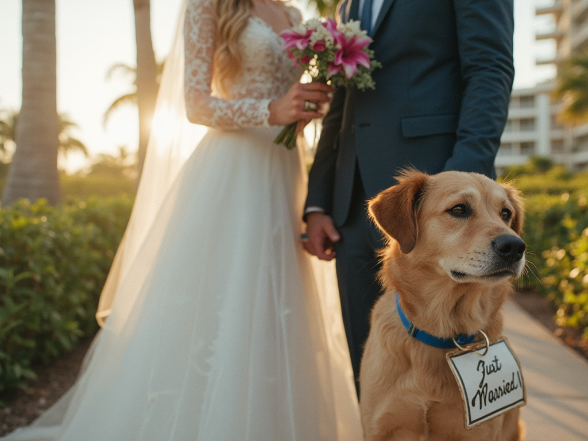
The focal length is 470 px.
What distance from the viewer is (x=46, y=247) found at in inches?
145

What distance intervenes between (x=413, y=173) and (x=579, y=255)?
3006 millimetres

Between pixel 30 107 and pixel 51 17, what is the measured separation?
1.06 meters

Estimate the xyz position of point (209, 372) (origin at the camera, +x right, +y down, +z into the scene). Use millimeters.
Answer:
(-386, 700, 2191)

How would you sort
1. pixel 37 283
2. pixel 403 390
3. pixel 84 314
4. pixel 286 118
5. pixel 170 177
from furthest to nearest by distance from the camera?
1. pixel 84 314
2. pixel 37 283
3. pixel 170 177
4. pixel 286 118
5. pixel 403 390

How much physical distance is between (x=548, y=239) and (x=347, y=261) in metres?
4.79

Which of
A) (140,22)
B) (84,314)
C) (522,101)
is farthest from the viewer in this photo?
(522,101)

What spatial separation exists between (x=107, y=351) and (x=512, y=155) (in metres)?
69.2

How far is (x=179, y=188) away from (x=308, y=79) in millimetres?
964

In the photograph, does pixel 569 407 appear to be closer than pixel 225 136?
No

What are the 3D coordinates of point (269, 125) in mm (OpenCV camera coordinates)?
(-125, -489, 2424)

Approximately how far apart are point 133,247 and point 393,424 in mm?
1881

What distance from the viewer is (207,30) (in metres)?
2.48

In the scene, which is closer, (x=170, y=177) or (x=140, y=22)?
(x=170, y=177)

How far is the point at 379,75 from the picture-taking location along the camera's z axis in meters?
2.25

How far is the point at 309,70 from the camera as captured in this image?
2344 millimetres

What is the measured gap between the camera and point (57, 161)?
5955 millimetres

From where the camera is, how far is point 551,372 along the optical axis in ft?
12.1

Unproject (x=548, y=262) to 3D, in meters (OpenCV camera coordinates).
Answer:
(3.00, 0.49, 5.31)

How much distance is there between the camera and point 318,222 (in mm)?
2483

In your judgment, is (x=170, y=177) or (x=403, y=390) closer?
(x=403, y=390)

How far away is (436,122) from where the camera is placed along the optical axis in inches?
81.3

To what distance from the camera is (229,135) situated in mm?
2603
